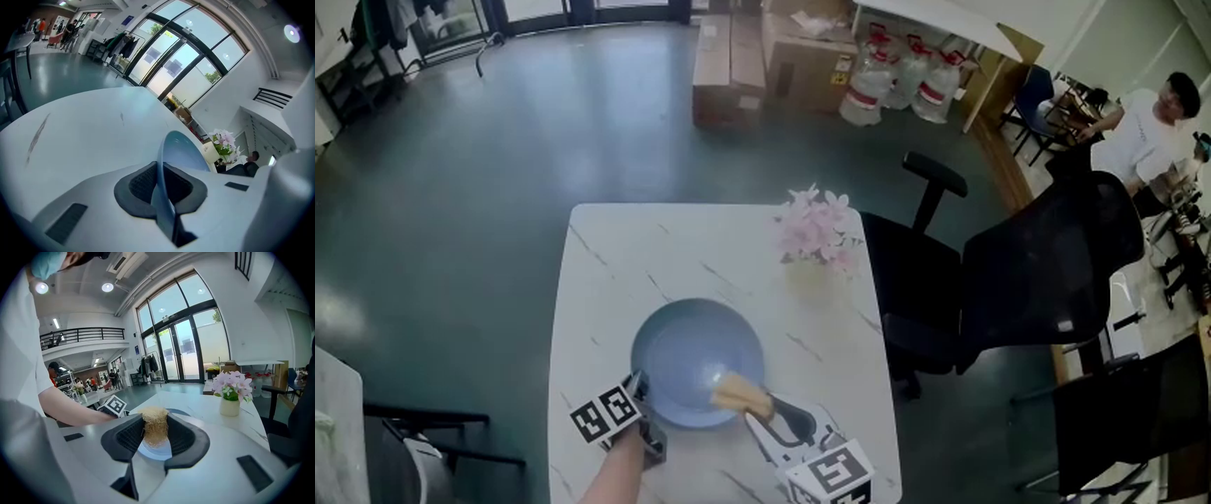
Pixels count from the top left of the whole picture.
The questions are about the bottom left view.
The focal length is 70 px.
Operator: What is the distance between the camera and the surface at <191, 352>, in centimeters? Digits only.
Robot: 240.4
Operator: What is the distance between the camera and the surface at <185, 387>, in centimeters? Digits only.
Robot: 247.0
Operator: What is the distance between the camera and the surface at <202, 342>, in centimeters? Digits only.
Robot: 207.8
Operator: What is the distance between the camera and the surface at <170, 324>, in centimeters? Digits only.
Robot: 253.7
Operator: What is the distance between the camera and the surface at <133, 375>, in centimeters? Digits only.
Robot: 413.0
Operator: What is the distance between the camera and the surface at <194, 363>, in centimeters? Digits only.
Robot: 243.1
